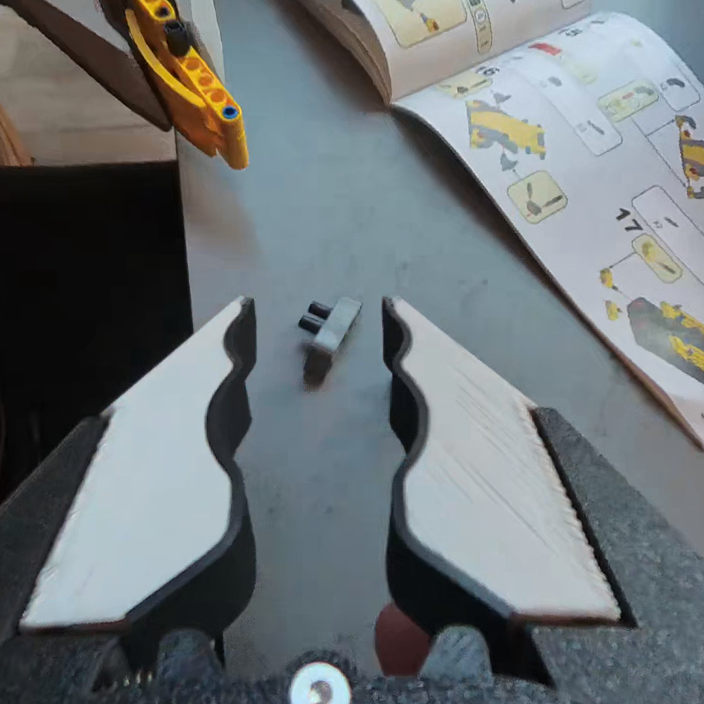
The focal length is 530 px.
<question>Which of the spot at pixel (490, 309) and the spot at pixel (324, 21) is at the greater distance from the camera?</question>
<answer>The spot at pixel (324, 21) is farther.</answer>
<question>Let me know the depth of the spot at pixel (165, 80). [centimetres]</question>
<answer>That's 16.9 centimetres.</answer>
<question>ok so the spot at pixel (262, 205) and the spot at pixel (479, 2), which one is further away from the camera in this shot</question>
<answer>It would be the spot at pixel (479, 2).</answer>
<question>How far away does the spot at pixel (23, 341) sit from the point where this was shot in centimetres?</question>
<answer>About 28.7 centimetres from the camera.</answer>
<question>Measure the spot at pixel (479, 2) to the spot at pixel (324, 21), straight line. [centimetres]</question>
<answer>It's about 7.0 centimetres.</answer>
